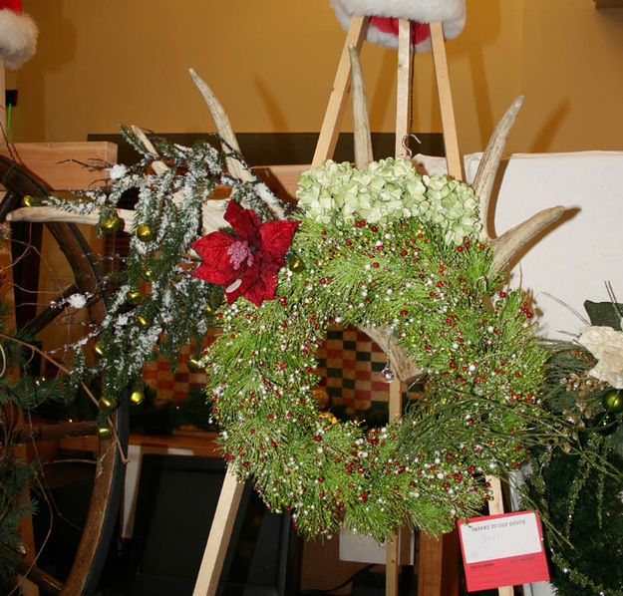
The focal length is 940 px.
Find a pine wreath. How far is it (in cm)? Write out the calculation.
Position in the image: (398, 291)
Edges: (332, 162), (404, 521)
Size in the image = √((404 − 332)² + (521 − 162)²) = 366 px
Real size ≈ 57.1 cm
Depth = focal length × real size / size in the image = 940 × 57.1 / 366 = 146.7 cm
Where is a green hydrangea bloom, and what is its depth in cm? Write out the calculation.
Position in the image: (388, 197)
Edges: (300, 185), (477, 209)
Size in the image = √((477 − 300)² + (209 − 185)²) = 179 px
Real size ≈ 28.1 cm
Depth = focal length × real size / size in the image = 940 × 28.1 / 179 = 147.6 cm
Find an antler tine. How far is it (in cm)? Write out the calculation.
Position in the image: (493, 160)
Edges: (481, 237), (518, 96)
Size in the image = √((518 − 481)² + (237 − 96)²) = 146 px
Real size ≈ 25.6 cm
Depth = focal length × real size / size in the image = 940 × 25.6 / 146 = 164.8 cm
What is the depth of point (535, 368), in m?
1.462
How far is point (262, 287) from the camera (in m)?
1.435
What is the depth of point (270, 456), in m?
1.452
